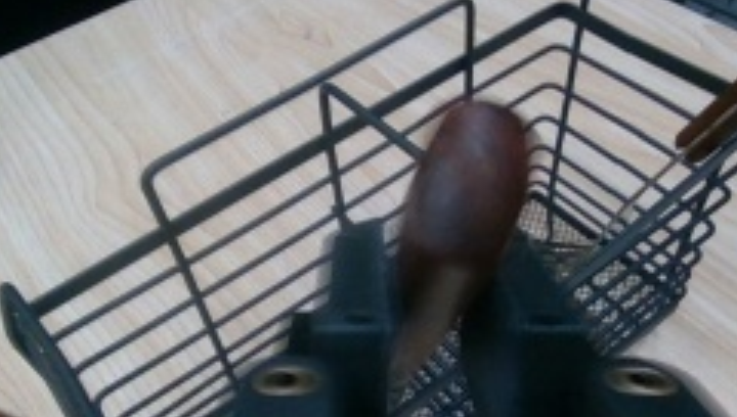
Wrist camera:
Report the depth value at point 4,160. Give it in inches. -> 16.0
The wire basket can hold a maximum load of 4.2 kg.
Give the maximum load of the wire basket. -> The wire basket's maximum load is 4.2 kg.
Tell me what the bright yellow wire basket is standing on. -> The wire basket is dark rather than bright yellow, and it stands on a pale wood-grain surface.
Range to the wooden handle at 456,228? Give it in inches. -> 3.1
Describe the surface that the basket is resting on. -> It is resting on a light surface with a wood-grain pattern.
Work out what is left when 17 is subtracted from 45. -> Subtracting 17 from 45 leaves 28.
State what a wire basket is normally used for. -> A wire basket is normally used for storing, sorting or carrying items.
